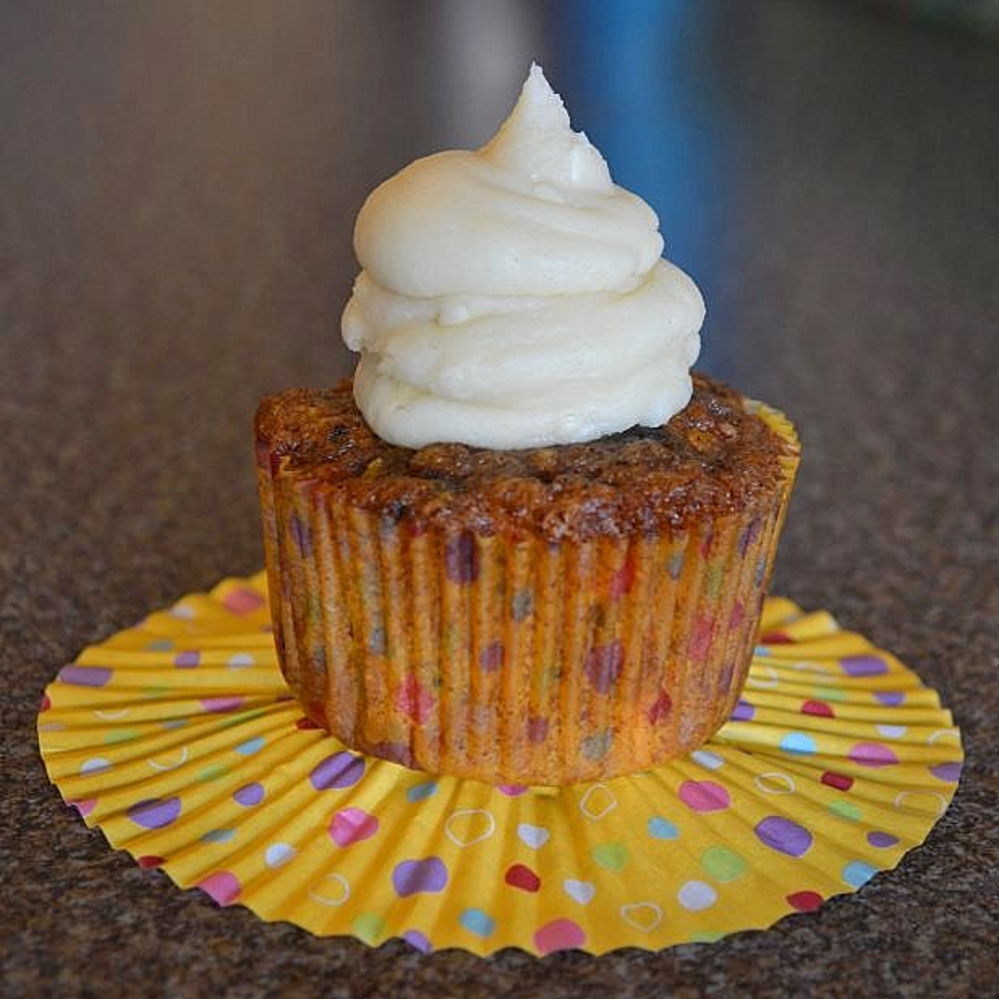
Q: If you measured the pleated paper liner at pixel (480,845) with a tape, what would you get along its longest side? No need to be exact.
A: Around 114 mm
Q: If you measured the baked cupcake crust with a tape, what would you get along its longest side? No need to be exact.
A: Around 64 mm
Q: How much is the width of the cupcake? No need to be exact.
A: Around 67 mm
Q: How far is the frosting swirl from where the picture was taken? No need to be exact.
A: Around 261 mm
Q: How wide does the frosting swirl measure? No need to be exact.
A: Around 43 mm
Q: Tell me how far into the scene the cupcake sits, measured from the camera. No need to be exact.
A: Around 257 mm
